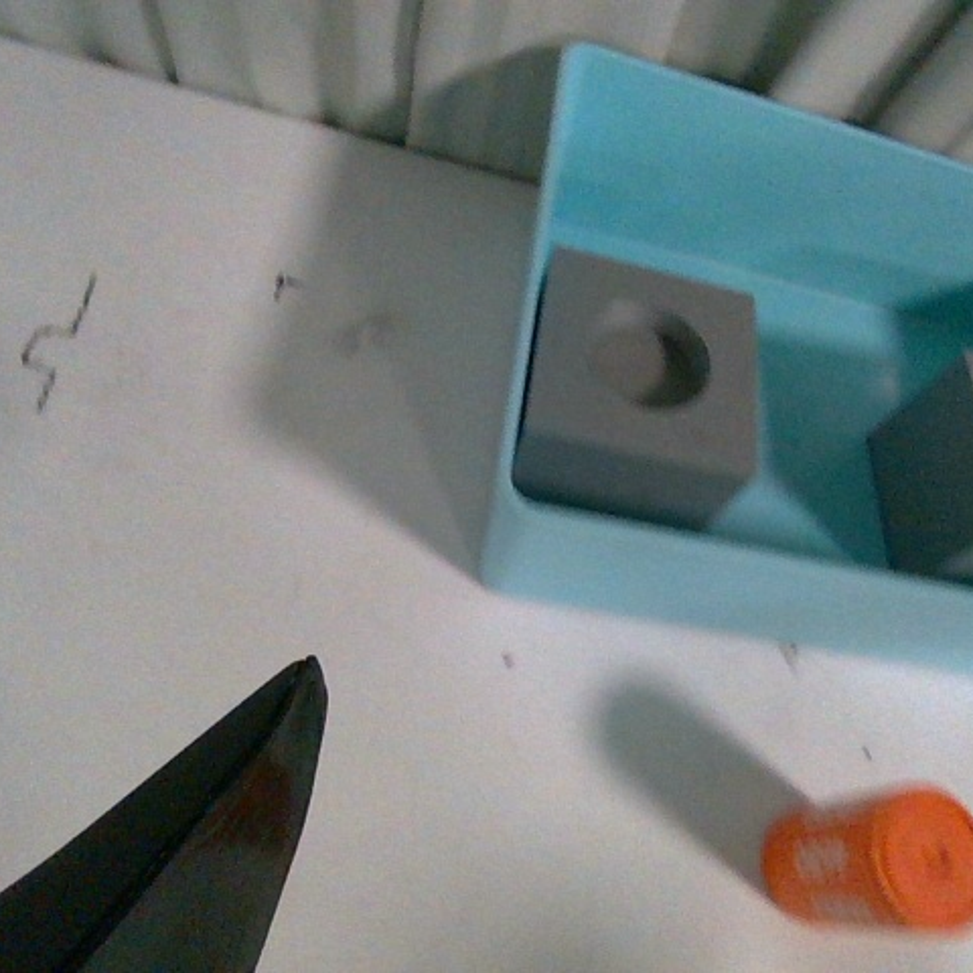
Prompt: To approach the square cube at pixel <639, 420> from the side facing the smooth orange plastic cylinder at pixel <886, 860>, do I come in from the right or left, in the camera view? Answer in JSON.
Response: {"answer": "right"}

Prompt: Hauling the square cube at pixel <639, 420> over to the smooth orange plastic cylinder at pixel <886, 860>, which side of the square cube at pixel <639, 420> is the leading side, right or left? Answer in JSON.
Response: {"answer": "right"}

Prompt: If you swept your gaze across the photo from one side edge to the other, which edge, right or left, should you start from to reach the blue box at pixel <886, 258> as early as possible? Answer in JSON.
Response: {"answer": "right"}

